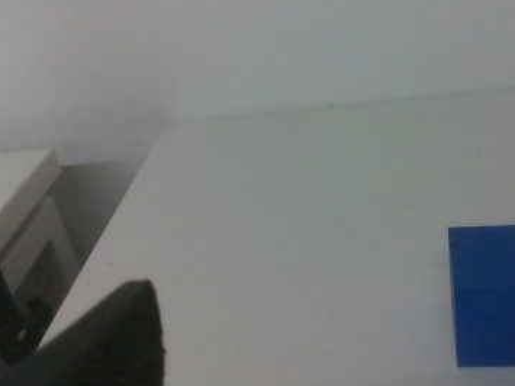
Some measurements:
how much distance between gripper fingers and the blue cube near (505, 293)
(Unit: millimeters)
201
